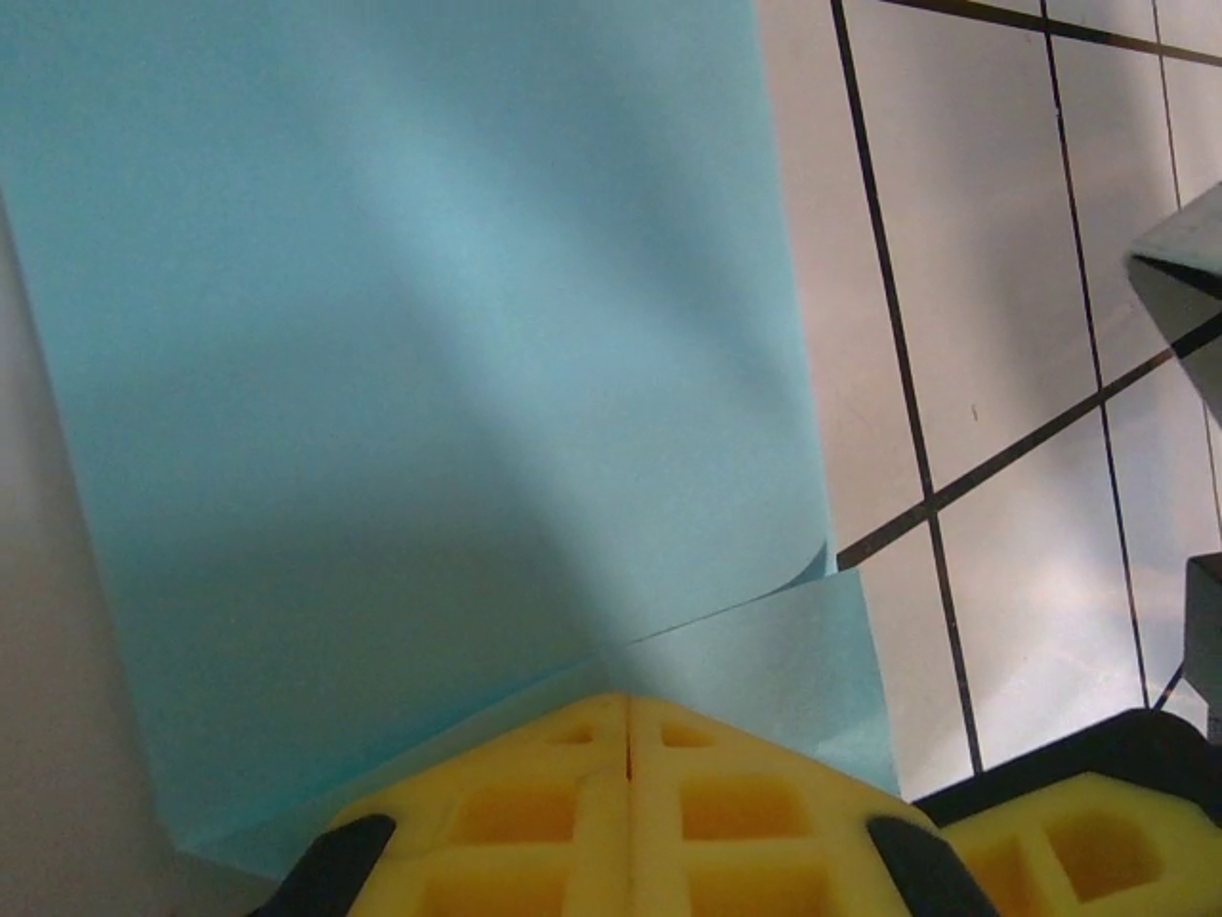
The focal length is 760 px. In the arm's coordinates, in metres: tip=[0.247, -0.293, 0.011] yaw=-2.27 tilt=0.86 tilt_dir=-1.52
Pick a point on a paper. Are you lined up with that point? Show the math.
Paper: at (413, 287)
Going straight down, the gripper lands at: (599, 731)
Offset right in the picture ~ -0.027 m
Offset up in the picture ~ 0.053 m
Picture right, in the arm's axes = (cos(yaw), sin(yaw)) = (cos(-2.27), sin(-2.27)) = (-0.644, -0.765)
Picture up, in the arm's axes = (-sin(yaw), cos(yaw)) = (0.765, -0.644)
Move = offset right * picture right + offset up * picture up = -0.027 * (-0.644, -0.765) + 0.053 * (0.765, -0.644) = (0.058, -0.013) m
Target = tip + move = (0.247, -0.293) + (0.058, -0.013) = (0.305, -0.306) m
Distance to move = sqrt(0.058**2 + (-0.013)**2) = 0.059 m
Lined up (within 0.02 m)? 0.059 >= 0.02, so no
